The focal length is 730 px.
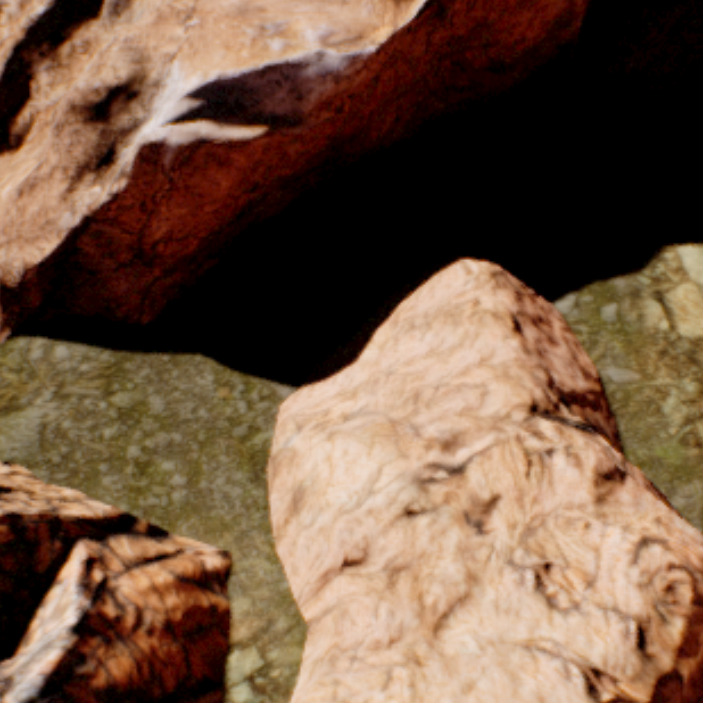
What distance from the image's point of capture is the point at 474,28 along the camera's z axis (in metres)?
26.0

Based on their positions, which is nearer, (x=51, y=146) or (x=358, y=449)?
(x=358, y=449)

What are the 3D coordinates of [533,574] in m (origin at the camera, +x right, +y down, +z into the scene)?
(3.80, 4.67, 14.58)

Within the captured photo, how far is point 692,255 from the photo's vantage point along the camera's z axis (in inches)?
999

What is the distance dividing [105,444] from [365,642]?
10011 mm

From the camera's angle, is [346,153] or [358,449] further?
[346,153]

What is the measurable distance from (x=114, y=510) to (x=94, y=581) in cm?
317

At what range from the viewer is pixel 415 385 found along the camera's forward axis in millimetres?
19395

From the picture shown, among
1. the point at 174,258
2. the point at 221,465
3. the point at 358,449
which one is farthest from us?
the point at 174,258

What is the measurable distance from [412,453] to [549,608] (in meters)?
4.81

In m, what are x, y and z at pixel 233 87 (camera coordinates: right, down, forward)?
(-3.41, -7.66, 22.43)

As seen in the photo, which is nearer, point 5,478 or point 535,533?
point 535,533

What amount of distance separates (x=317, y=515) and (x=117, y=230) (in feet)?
35.8

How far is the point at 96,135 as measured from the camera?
23102mm

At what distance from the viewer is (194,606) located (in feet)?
53.1

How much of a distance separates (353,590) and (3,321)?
14.8 metres

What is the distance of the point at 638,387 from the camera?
21.7 meters

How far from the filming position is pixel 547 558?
48.1ft

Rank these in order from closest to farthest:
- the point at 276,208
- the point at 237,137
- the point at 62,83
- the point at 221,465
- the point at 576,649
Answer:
the point at 576,649, the point at 221,465, the point at 237,137, the point at 276,208, the point at 62,83

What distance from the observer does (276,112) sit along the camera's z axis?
906 inches

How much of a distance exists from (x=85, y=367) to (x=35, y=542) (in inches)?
325

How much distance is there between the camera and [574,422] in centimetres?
1802

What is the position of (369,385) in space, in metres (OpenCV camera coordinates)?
(0.56, 1.04, 20.22)
